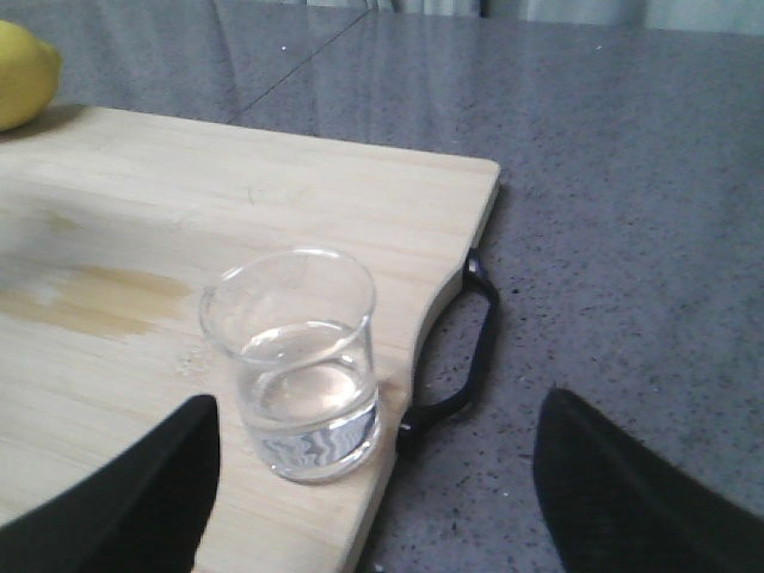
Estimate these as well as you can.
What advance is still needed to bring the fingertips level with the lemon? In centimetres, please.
29.9 cm.
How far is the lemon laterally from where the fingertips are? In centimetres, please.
Left: 22.1 cm.
